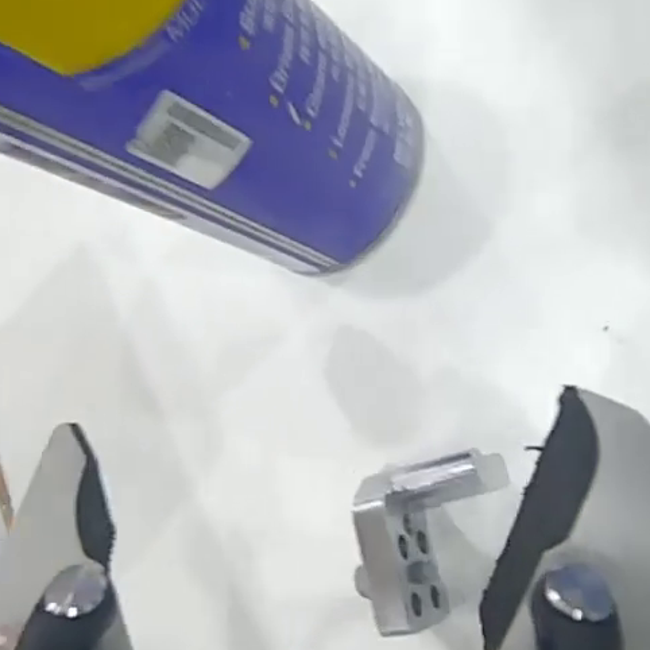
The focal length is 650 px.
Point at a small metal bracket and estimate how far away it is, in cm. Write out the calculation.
Pixel: (407, 548)
Endpoints: (375, 619), (444, 457)
Span in the image = √((444 − 375)² + (619 − 457)²) = 176 px
Actual span ≈ 4.5 cm
Depth = focal length × actual span / span in the image = 650 × 4.5 / 176 = 16.6 cm
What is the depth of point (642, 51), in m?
0.157
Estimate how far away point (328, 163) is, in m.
0.164
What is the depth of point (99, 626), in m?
0.084
